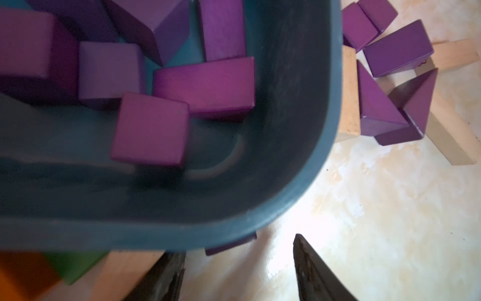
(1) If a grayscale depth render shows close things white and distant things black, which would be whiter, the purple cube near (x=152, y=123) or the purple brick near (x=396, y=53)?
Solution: the purple cube
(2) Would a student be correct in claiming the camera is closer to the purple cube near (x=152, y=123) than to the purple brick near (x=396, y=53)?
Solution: yes
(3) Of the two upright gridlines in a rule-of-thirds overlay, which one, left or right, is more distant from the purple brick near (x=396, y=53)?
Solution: left
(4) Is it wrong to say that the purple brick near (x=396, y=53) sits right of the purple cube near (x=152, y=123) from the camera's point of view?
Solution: no
